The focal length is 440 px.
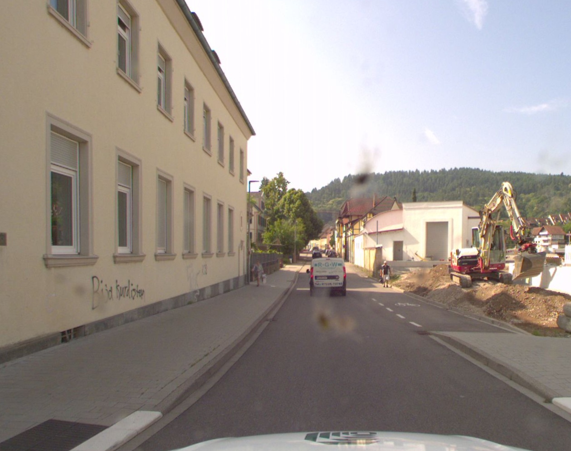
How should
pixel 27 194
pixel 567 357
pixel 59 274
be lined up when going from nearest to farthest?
pixel 567 357
pixel 27 194
pixel 59 274

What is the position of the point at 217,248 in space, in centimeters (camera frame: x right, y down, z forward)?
(-286, 105, 1956)

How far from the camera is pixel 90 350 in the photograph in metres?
7.29

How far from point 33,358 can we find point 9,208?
7.31ft

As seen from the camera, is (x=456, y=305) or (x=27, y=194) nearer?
(x=27, y=194)

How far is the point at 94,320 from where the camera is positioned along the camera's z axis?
9.03 metres

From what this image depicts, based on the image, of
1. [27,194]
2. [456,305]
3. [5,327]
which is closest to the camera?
[5,327]

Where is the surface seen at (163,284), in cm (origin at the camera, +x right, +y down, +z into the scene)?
(-341, 172, 1295)

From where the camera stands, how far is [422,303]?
701 inches

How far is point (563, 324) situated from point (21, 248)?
33.0 feet

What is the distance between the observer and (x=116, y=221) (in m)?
10.1

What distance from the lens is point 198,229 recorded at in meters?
16.6

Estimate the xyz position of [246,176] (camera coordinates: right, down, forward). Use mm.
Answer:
(-2165, -2858, 27469)

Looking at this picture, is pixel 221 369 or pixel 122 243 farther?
pixel 122 243

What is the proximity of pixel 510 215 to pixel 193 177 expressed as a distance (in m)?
11.3

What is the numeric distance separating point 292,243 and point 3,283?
61398 millimetres

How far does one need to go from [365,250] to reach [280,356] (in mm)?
38805

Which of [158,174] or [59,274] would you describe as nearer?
[59,274]

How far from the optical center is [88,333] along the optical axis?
8.71 m

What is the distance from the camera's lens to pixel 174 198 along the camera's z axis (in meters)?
14.0

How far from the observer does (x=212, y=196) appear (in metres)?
18.7

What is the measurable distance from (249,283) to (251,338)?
58.5 ft

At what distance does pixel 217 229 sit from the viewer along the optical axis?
19.6 metres
